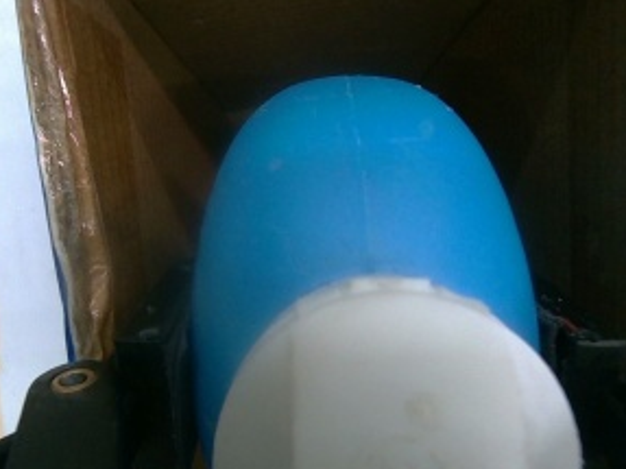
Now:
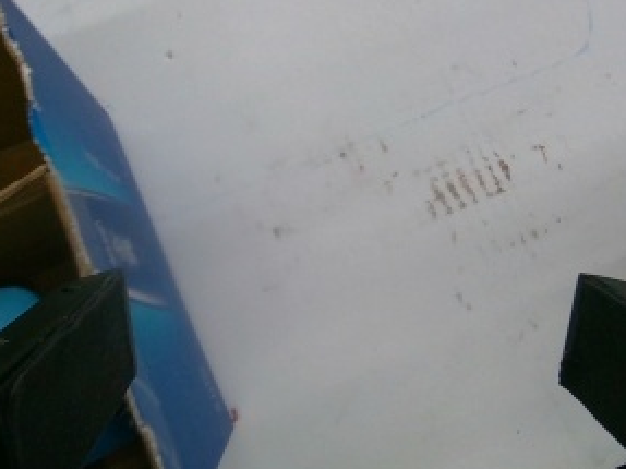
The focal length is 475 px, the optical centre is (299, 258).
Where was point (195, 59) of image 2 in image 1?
out of view
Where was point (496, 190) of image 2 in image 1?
out of view
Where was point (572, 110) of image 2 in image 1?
out of view
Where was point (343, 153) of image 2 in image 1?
out of view
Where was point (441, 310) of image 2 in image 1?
out of view
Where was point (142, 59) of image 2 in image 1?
out of view
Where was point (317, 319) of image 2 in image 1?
hidden
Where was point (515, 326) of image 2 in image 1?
out of view
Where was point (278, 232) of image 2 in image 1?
hidden
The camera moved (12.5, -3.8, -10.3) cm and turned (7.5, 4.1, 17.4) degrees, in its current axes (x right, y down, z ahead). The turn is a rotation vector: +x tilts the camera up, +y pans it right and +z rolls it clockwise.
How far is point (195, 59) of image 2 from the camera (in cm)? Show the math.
Same point in image 1: out of view, so can't triangulate
Estimated depth ≈ 35.6 cm
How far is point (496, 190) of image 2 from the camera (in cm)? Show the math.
Same point in image 1: out of view, so can't triangulate
Estimated depth ≈ 36.1 cm
